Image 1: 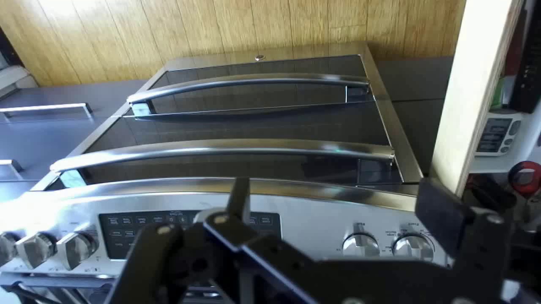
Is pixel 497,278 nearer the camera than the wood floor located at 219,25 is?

Yep.

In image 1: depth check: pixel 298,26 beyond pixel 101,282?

Yep.

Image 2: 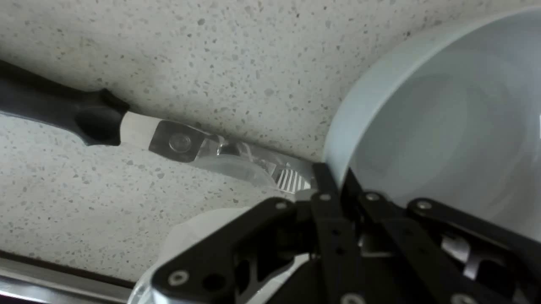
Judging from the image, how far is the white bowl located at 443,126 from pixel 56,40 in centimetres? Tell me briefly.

Close to 24.5 centimetres.

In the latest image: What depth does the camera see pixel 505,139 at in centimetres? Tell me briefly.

I'd say 21.1 centimetres.

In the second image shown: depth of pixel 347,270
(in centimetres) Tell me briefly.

I'd say 7.9 centimetres.

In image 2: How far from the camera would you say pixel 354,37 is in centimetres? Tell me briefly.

It's roughly 19.5 centimetres from the lens.

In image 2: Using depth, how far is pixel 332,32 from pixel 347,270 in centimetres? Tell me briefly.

Around 15.5 centimetres.

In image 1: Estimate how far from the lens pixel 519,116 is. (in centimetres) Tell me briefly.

Depth: 45.4 centimetres.

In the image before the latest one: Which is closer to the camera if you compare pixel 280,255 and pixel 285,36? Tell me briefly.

Pixel 280,255, by the look of it.

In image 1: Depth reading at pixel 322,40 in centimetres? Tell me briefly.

Its depth is about 113.2 centimetres.

